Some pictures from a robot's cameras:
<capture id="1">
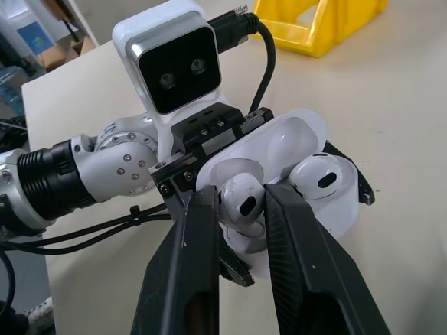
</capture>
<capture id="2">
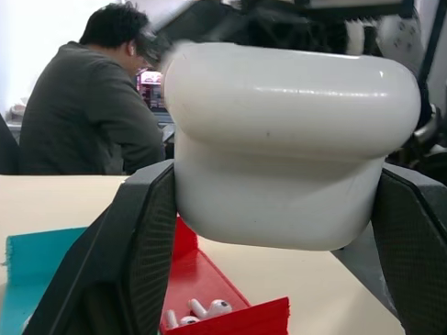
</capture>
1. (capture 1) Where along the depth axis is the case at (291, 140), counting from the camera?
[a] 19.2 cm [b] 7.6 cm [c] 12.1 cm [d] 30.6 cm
c
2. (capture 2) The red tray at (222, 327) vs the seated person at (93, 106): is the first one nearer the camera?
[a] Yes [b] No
a
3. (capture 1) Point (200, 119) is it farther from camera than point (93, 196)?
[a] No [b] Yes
a
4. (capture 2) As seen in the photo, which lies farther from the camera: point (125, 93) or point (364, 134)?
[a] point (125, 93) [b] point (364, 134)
a
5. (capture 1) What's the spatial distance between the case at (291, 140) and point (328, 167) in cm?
1.8 cm
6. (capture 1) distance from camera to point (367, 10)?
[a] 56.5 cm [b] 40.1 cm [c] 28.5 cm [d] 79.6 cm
b
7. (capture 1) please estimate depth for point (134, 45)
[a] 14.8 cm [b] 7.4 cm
a
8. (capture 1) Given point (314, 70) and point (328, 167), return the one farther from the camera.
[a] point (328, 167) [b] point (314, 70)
b
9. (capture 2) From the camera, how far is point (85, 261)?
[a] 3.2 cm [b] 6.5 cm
b
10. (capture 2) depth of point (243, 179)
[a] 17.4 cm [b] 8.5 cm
b
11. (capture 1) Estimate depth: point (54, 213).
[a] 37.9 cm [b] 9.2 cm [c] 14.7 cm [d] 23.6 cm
d
